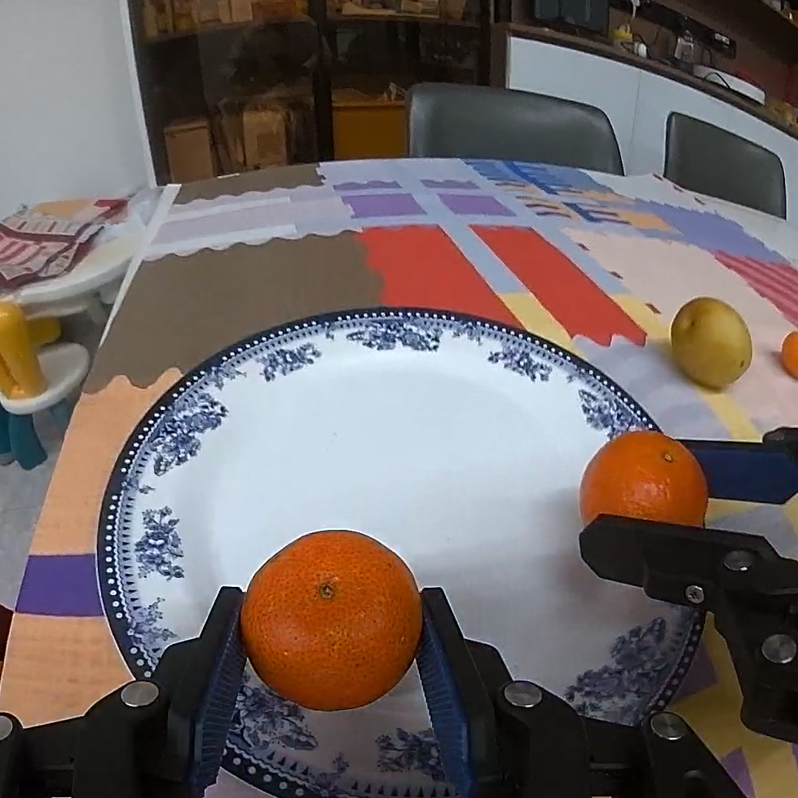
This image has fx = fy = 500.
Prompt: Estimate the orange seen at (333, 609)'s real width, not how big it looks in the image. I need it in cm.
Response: 3.8 centimeters, roughly.

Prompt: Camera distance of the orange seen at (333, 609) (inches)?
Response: I'd say 3.7 inches.

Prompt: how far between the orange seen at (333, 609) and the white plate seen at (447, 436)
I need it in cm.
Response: roughly 11.6 centimeters

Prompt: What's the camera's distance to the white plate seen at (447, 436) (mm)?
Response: The depth is 192 millimeters.

